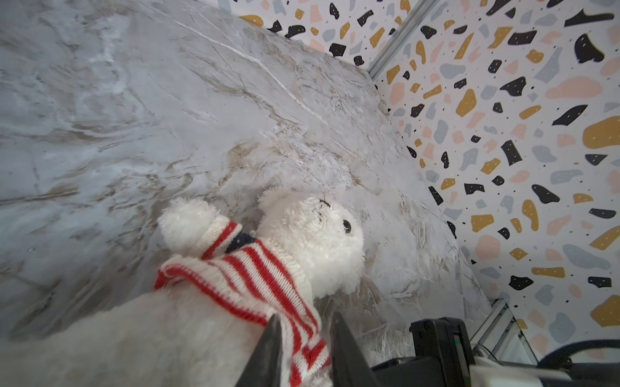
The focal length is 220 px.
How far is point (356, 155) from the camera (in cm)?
47.1
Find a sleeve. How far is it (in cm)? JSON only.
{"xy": [218, 240], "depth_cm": 19.1}
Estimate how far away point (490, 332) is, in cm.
45.5
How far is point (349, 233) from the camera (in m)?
0.222
